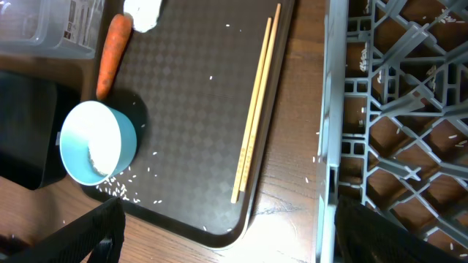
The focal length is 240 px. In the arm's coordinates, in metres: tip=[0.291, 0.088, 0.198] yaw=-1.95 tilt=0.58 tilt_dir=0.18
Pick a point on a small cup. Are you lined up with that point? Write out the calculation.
Small cup: at (95, 123)
Spot straight below the gripper: (288, 168)
Offset right in the image ~ -0.294 m
Offset up in the image ~ 0.059 m
Image right, in the arm's axes = (cos(yaw), sin(yaw)) = (cos(-1.95), sin(-1.95)) = (-0.370, -0.929)
Image up, in the arm's axes = (-sin(yaw), cos(yaw)) = (0.929, -0.370)
Move = offset right * image right + offset up * image up = -0.294 * (-0.370, -0.929) + 0.059 * (0.929, -0.370) = (0.164, 0.251) m
Target = tip + move = (0.291, 0.088) + (0.164, 0.251) = (0.455, 0.339) m
Length of the move = sqrt(0.164**2 + 0.251**2) = 0.300 m
Lined up (within 0.02 m)? 0.300 >= 0.02, so no
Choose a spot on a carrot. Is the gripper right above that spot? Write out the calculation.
Carrot: at (119, 31)
Spot straight below the gripper: (288, 168)
Offset right in the image ~ -0.242 m
Offset up in the image ~ 0.196 m
Image right, in the arm's axes = (cos(yaw), sin(yaw)) = (cos(-1.95), sin(-1.95)) = (-0.370, -0.929)
Image up, in the arm's axes = (-sin(yaw), cos(yaw)) = (0.929, -0.370)
Move = offset right * image right + offset up * image up = -0.242 * (-0.370, -0.929) + 0.196 * (0.929, -0.370) = (0.272, 0.152) m
Target = tip + move = (0.291, 0.088) + (0.272, 0.152) = (0.563, 0.240) m
Length of the move = sqrt(0.272**2 + 0.152**2) = 0.312 m
Lined up (within 0.02 m)? 0.312 >= 0.02, so no
